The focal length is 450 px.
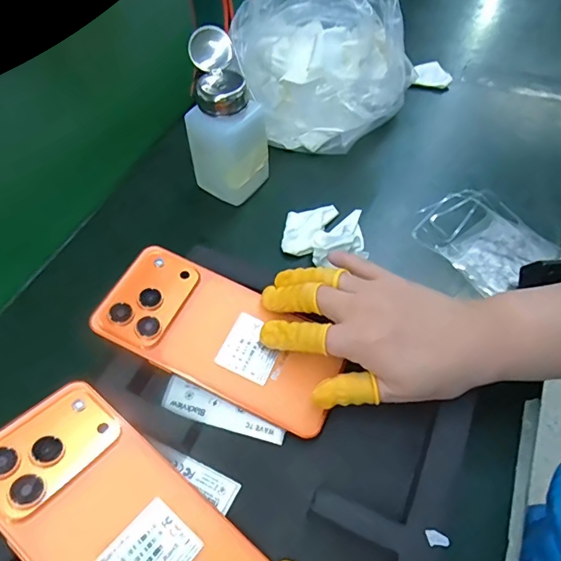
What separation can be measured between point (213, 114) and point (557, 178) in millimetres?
325

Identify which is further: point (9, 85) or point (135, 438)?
point (9, 85)

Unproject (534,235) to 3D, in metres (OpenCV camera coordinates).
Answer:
(0.215, -0.038, 0.380)

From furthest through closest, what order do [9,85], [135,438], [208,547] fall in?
1. [9,85]
2. [135,438]
3. [208,547]

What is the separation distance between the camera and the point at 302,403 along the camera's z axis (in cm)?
28.1

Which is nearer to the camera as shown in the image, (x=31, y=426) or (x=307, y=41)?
(x=31, y=426)

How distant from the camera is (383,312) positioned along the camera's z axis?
0.856 ft

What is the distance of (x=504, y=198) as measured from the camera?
0.410 meters

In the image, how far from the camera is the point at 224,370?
288 mm

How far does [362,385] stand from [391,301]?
53 millimetres

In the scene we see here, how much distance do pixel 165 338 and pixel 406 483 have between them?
0.175 meters

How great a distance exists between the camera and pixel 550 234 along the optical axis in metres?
0.380

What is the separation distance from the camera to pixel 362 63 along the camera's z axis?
0.412 m

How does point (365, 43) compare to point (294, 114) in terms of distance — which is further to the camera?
point (294, 114)

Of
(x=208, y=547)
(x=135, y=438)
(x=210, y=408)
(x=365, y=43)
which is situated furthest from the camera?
(x=365, y=43)

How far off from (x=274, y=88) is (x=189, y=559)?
39.0 centimetres

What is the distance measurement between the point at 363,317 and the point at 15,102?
1.360 meters

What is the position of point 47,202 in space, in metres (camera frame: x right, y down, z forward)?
(-0.715, -0.238, 1.376)

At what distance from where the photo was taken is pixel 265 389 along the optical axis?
0.285 metres

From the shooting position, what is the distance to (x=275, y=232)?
392 mm

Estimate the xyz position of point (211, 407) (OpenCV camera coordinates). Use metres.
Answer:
(-0.045, 0.083, 0.293)

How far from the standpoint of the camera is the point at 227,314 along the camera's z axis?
1.013 ft
